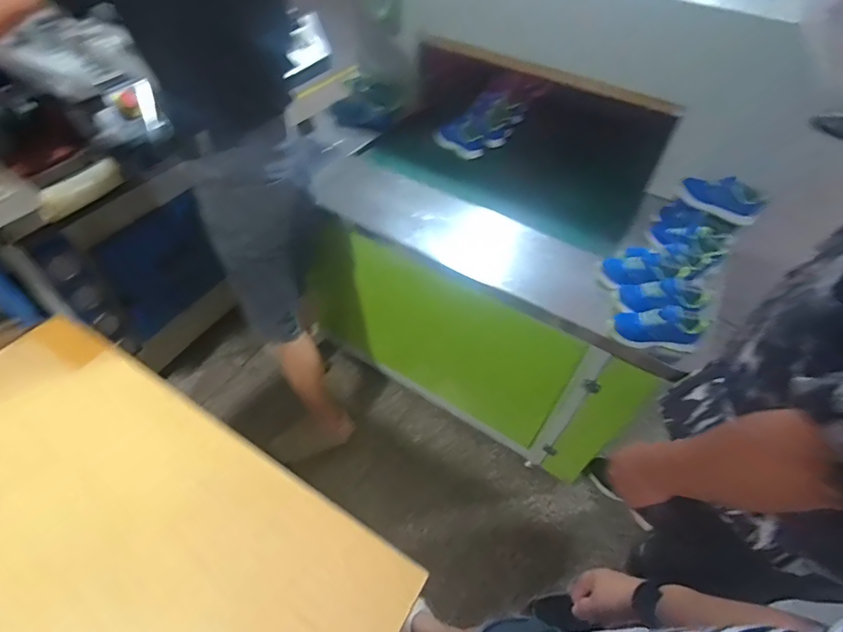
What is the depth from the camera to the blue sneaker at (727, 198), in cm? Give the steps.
Opposite edges: (683, 179), (760, 212)
Real span across the view ≈ 20.0 cm
Span in pixels = √((760 − 683)² + (212 − 179)²) = 84 px
Focal length ≈ 460 px
Distance = focal length × real span / span in pixels = 460 × 20.0 / 84 = 109.5 cm
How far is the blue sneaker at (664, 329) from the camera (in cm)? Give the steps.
Opposite edges: (611, 321), (704, 331)
Real span across the view ≈ 18.5 cm
Span in pixels = √((704 − 611)² + (331 − 321)²) = 94 px
Distance = focal length × real span / span in pixels = 460 × 18.5 / 94 = 90.5 cm
